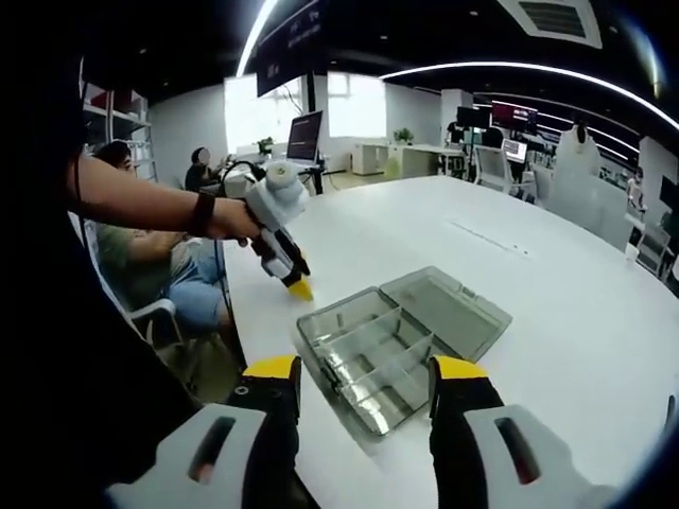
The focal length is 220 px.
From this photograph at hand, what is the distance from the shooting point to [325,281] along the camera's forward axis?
392 mm

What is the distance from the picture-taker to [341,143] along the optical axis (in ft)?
15.729

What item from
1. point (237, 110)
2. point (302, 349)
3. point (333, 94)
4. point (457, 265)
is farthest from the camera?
point (333, 94)

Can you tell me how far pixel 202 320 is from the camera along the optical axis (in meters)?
0.643

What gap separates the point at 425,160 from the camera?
4284 millimetres

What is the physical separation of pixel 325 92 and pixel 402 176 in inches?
107.54

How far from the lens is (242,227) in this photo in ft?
0.816

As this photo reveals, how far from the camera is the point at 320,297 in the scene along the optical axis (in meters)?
0.356

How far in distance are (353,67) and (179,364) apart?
20.109ft

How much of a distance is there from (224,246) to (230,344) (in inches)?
16.74

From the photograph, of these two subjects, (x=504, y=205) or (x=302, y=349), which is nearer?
(x=302, y=349)

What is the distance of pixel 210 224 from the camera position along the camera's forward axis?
8.89 inches

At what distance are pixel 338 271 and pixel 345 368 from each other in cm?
20.4

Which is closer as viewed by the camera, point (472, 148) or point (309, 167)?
point (309, 167)

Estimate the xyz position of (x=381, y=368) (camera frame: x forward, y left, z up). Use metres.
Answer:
(0.203, -0.025, -0.109)

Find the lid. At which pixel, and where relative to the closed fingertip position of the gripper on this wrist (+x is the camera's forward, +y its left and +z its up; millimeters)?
(446, 313), offset (160, -113, -21)

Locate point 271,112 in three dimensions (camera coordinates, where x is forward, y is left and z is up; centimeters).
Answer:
(372.2, 178.1, 303.9)

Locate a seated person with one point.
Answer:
(128, 248)

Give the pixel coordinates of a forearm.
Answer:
(150,200)

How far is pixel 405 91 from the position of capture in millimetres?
4845
